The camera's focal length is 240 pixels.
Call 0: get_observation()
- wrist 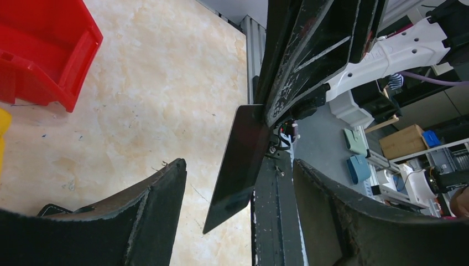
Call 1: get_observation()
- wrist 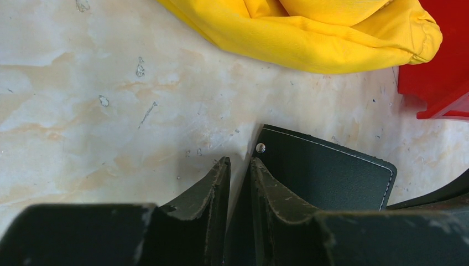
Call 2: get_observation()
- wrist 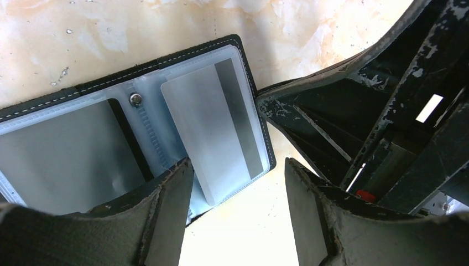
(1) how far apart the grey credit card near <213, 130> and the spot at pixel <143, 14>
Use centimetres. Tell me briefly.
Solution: They're about 7.5 cm apart.
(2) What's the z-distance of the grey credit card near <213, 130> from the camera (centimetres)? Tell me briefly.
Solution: About 15.1 cm.
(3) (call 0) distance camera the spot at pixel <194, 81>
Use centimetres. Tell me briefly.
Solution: That's 43.9 cm.
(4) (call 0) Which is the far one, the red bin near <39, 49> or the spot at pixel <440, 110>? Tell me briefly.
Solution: My answer is the spot at pixel <440, 110>.
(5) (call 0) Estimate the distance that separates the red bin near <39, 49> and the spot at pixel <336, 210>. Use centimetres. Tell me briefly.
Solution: The distance is about 36.5 cm.
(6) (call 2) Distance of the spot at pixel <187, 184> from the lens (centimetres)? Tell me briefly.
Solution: Somewhere near 12.9 cm.
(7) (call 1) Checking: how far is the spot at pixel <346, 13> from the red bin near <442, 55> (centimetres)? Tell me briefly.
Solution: They're about 12.3 cm apart.
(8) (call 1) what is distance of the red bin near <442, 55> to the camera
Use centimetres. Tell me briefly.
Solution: Depth: 19.3 cm.
